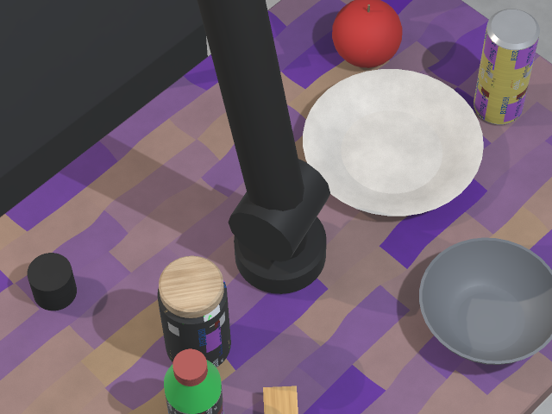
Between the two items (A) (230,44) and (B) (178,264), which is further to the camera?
(B) (178,264)

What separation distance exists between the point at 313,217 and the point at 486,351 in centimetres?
21.2

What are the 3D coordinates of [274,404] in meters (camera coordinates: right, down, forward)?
(-0.001, 0.184, 1.339)

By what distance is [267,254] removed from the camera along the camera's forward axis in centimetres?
137.5

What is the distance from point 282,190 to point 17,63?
2.305ft

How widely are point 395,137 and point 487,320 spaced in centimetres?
23.4

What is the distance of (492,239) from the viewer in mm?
1408

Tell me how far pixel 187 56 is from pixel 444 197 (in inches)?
33.03

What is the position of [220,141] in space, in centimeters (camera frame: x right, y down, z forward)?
(-5.9, -7.0, 152.9)

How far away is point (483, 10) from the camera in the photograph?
8.671ft

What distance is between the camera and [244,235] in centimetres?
137.1

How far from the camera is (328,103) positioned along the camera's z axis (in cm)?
152.9

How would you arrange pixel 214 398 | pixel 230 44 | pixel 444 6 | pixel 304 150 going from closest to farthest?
pixel 230 44 < pixel 214 398 < pixel 304 150 < pixel 444 6

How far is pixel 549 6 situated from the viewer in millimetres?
2647

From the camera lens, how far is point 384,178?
4.905 feet

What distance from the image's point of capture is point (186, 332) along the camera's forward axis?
1.30 meters

